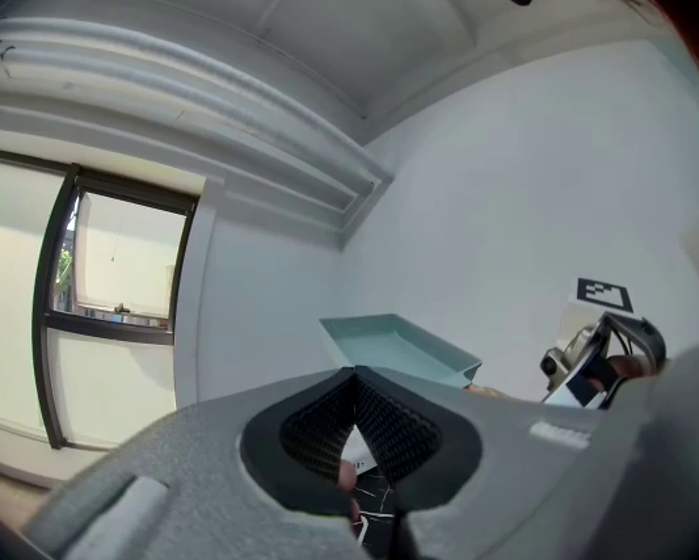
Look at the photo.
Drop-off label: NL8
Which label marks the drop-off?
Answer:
The drop-off label is NL8.
Estimate depth: the point at x=400, y=348. No need to be exact.
Answer:
Depth: 31 centimeters.
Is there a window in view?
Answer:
Yes, there is a window in view.
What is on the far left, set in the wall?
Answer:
It is a dark-framed window.
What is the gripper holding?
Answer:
Nothing clearly visible.
